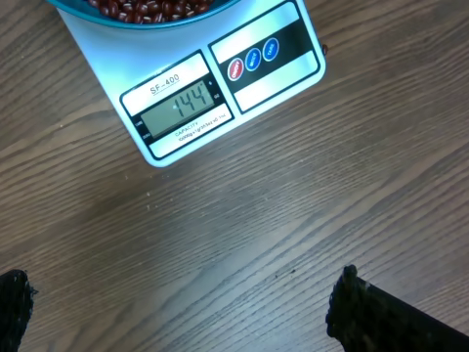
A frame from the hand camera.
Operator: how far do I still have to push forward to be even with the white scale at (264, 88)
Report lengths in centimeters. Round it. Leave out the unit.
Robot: 17
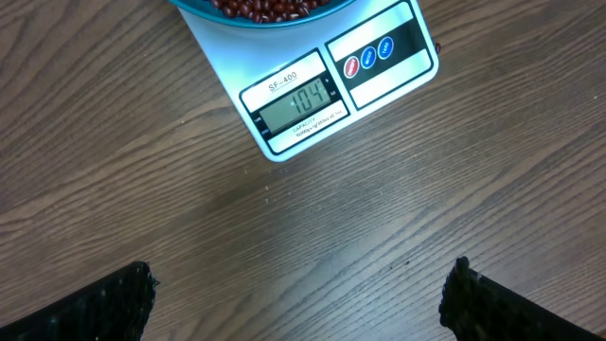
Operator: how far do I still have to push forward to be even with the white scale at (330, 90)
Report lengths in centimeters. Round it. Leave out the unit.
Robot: 17
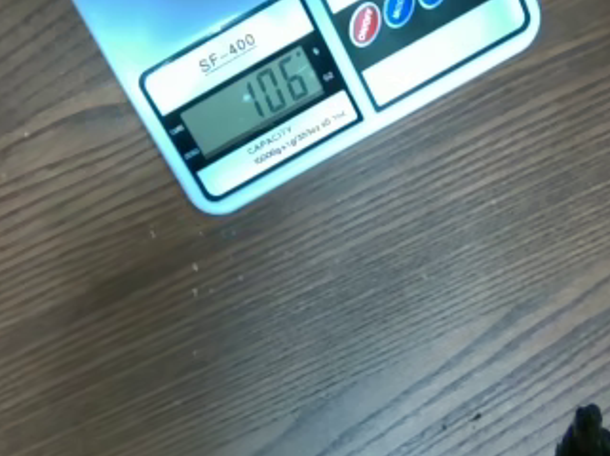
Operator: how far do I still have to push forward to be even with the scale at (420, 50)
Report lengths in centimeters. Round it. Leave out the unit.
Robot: 17
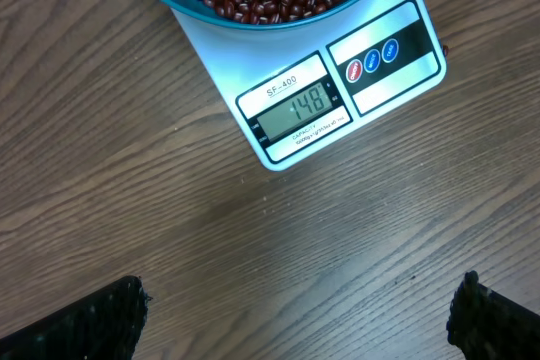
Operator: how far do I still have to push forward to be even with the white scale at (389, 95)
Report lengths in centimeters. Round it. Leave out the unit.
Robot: 17
